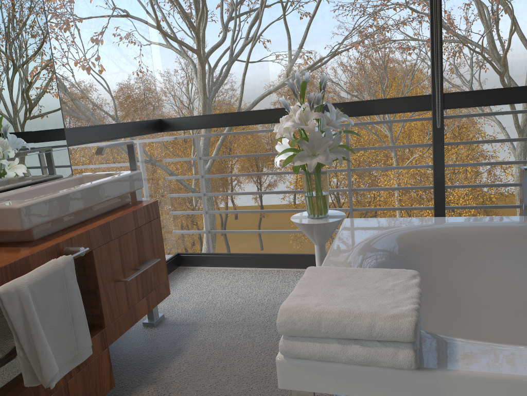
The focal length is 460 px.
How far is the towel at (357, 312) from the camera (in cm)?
115.5
